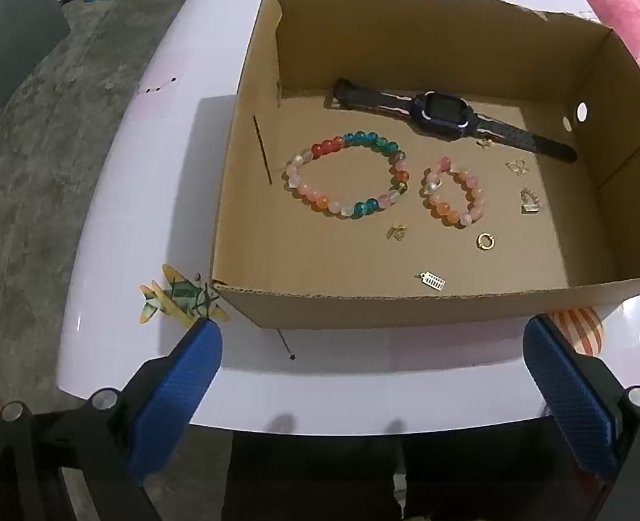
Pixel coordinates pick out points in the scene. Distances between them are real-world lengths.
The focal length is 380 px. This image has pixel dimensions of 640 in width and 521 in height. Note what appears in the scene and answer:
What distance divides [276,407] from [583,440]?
0.663 feet

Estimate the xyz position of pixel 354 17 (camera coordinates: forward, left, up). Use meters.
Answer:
(0.239, -0.021, 0.180)

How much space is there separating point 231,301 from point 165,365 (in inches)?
3.07

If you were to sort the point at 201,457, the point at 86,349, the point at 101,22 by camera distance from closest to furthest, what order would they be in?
the point at 86,349 → the point at 201,457 → the point at 101,22

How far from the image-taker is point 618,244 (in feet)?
0.812

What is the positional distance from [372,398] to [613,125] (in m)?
0.293

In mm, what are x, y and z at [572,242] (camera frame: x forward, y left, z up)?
(263, -207, 10)

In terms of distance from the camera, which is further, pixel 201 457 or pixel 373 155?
pixel 201 457

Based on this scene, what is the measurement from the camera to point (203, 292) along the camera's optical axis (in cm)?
26.2

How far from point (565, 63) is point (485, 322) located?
24.4cm

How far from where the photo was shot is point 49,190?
0.838 meters

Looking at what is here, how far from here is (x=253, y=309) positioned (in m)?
0.179

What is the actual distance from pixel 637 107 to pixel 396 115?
20.9cm

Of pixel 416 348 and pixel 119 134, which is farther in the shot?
pixel 119 134

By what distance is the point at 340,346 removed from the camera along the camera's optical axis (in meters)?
0.250

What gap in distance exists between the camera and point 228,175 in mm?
163

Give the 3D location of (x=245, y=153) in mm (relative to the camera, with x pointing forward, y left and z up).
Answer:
(193, 41, 56)

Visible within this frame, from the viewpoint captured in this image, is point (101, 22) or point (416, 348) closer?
point (416, 348)

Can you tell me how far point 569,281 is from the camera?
0.253 metres

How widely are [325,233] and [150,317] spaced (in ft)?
0.474

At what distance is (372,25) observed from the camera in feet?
0.807

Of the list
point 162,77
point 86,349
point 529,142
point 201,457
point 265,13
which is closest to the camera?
point 265,13

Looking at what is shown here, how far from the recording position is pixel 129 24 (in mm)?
1041
